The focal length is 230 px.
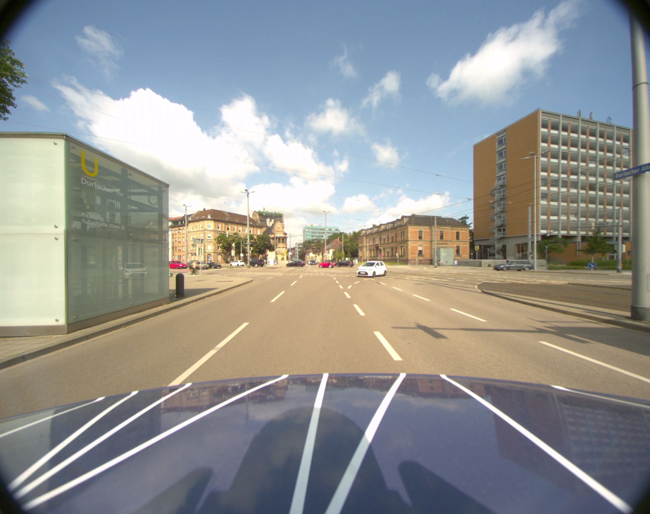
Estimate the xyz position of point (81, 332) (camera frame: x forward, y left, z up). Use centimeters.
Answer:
(500, 537, -159)

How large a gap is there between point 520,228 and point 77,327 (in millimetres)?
79115

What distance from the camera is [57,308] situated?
4.58 metres

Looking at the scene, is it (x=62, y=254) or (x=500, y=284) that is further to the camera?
(x=500, y=284)

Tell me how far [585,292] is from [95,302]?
1941cm

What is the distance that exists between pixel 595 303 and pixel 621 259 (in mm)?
53872

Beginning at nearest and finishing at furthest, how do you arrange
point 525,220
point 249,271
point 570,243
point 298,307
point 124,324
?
1. point 124,324
2. point 298,307
3. point 249,271
4. point 570,243
5. point 525,220

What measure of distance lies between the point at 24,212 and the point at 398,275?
2243 centimetres

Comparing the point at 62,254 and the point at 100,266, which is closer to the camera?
the point at 62,254

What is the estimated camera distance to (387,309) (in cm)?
762

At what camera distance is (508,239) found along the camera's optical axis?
63.1 metres

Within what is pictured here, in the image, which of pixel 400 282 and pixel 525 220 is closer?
pixel 400 282

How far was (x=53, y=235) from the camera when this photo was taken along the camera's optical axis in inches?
178

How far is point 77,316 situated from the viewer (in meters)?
4.98

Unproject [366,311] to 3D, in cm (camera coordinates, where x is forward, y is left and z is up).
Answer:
(730, -129, -165)

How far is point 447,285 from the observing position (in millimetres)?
14615

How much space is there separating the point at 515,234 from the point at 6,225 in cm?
8051

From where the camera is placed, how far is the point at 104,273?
5607 millimetres

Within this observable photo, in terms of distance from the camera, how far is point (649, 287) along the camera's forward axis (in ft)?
42.1

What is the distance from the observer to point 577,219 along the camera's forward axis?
190 feet

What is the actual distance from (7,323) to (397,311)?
8911 mm

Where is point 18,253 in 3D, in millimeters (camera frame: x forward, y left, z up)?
(4365, 5884, 112)

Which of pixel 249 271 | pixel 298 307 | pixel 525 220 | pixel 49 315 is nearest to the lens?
pixel 49 315
